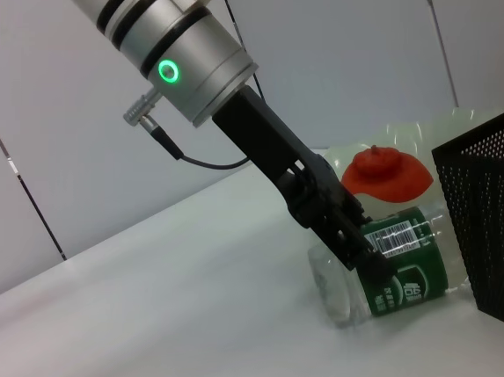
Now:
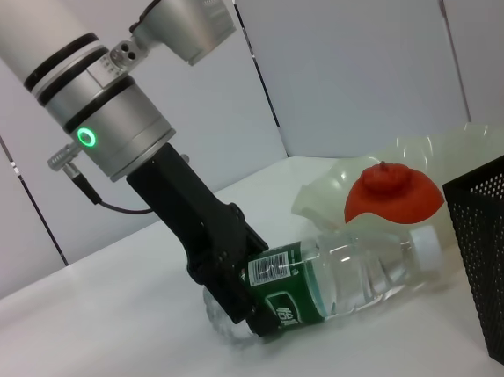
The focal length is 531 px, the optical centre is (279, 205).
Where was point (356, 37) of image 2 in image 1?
[345, 28]
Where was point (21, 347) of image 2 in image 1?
[24, 337]
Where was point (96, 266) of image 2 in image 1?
[94, 259]
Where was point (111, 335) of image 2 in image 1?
[113, 321]
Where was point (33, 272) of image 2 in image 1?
[32, 267]
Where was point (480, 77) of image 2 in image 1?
[466, 64]
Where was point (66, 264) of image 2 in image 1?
[65, 259]
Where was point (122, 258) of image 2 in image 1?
[120, 251]
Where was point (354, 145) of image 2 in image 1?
[345, 135]
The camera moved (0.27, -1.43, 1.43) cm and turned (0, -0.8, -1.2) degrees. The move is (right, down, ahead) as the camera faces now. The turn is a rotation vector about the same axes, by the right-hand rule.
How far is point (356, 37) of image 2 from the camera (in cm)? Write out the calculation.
Match in image 1: (345, 28)
Lens distortion: small
With the camera's turn undone = (345, 28) rotated by (0, 0.8, 1.2) degrees = (356, 29)
Shift in y = 29 - 37 = -8 px, too small to triangulate
Depth by eye ≈ 66.5 cm
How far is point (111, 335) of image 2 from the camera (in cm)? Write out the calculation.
Match in image 1: (113, 321)
Lens distortion: small
With the camera's turn undone = (113, 321) rotated by (0, 0.8, 1.2) degrees = (119, 317)
Shift in y = 317 - 335 = -18 px
Pixels from centre = 317 - 205 = 112 px
Depth = (focal length × move down - pixels from centre × move ahead) / shift = (531 × (-1.43) - 112 × 1.43) / (-18) = (-759.33 - 160.16) / (-18) = -919.49 / (-18) = 51.1 cm
